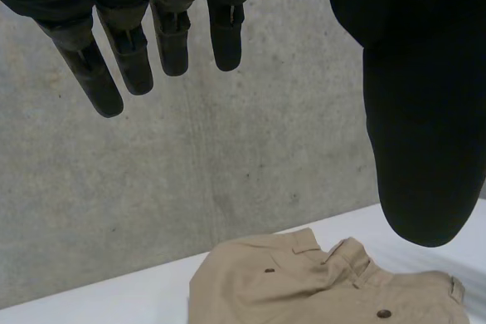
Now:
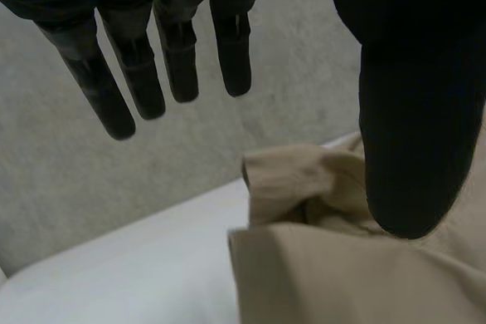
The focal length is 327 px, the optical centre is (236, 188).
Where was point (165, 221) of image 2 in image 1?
[113, 296]
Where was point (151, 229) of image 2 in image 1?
[96, 305]
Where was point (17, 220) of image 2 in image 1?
out of view
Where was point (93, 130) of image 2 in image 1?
[53, 187]
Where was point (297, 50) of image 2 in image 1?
[278, 133]
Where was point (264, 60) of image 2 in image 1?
[244, 139]
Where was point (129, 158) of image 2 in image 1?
[88, 220]
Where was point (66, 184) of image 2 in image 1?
[12, 239]
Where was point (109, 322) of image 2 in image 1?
out of view
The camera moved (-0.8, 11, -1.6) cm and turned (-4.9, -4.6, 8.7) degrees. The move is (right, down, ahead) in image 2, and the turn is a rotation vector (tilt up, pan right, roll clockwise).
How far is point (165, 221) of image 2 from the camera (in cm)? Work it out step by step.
Same point in image 1: (113, 296)
Lens distortion: small
Without the rotation = (113, 296) rotated by (4.9, 4.6, -8.7) degrees = (159, 278)
Parallax in y = 278 - 221 = 57 px
Pixels from centre = 278 - 188 = 90 px
Depth = (focal length · move down - pixels from centre · move ahead) / parallax = (327 · 11 - 90 · (-1.6)) / 57 = (3597 - (-144)) / 57 = 3741 / 57 = 65.6 cm
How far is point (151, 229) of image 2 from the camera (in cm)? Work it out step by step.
Same point in image 1: (96, 305)
Lens distortion: small
Without the rotation = (96, 305) rotated by (4.9, 4.6, -8.7) degrees = (145, 288)
Parallax in y = 288 - 229 = 59 px
Pixels from centre = 288 - 188 = 100 px
Depth = (focal length · move down - pixels from centre · move ahead) / parallax = (327 · 11 - 100 · (-1.6)) / 59 = (3597 - (-160)) / 59 = 3757 / 59 = 63.7 cm
